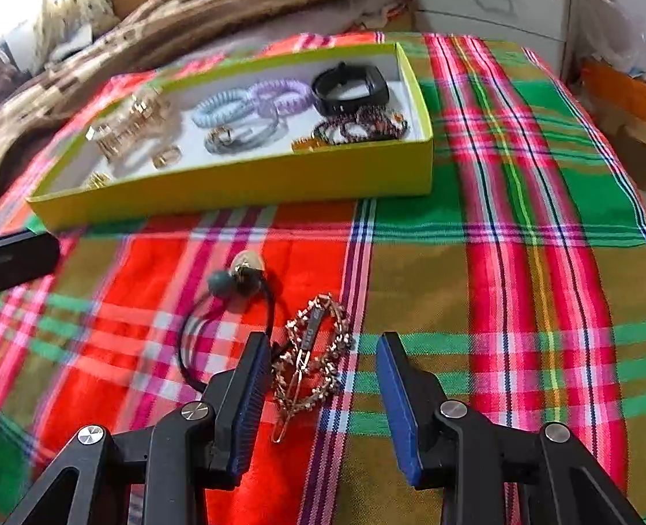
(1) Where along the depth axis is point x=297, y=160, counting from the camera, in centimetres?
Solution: 15.9
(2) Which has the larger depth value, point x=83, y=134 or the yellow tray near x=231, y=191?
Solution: point x=83, y=134
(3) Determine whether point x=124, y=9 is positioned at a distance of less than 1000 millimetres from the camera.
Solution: no
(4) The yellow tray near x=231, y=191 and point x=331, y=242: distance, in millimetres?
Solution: 61
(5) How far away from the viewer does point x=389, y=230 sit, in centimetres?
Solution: 16.4
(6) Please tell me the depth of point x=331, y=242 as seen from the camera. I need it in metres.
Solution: 0.164
